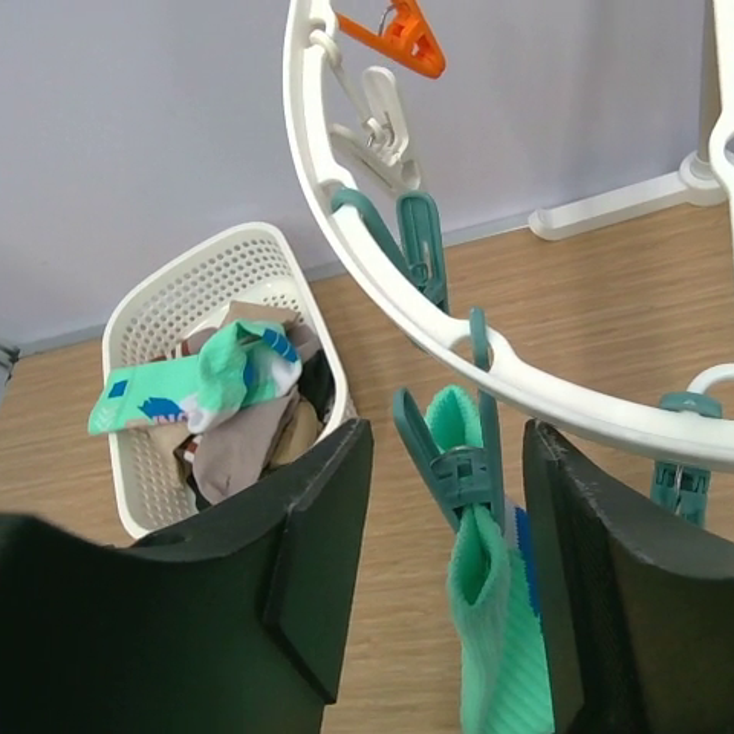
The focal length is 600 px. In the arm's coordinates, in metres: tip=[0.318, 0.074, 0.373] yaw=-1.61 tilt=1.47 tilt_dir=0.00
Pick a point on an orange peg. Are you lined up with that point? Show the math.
Orange peg: at (409, 42)
Going straight down, the gripper lands at: (479, 481)
Error right in the image ≈ -0.015 m
Error up in the image ≈ 0.181 m
Image right, in the arm's axes = (cos(yaw), sin(yaw)) = (cos(-1.61), sin(-1.61)) = (-0.039, -0.999)
Image up, in the arm's axes = (-sin(yaw), cos(yaw)) = (0.999, -0.039)
Move = error right · image right + error up · image up = -0.015 · (-0.039, -0.999) + 0.181 · (0.999, -0.039) = (0.181, 0.008) m
Target = tip + move = (0.318, 0.074) + (0.181, 0.008) = (0.499, 0.082) m
Distance to move = √(0.181² + 0.008²) = 0.181 m
Lined up (within 0.02 m)? 0.181 ≥ 0.02, so no
